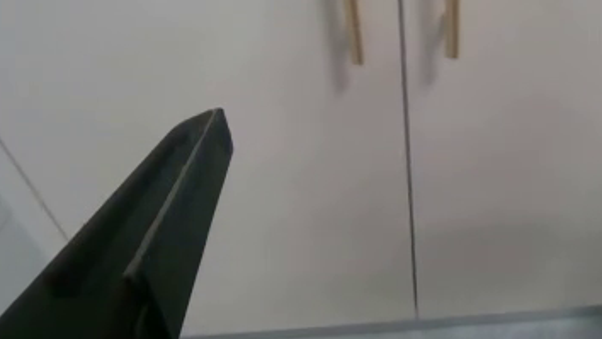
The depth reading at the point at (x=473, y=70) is 47.7 cm.
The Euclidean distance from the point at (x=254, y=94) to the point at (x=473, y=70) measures 20.1 cm.
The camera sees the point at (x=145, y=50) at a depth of 48.7 cm.
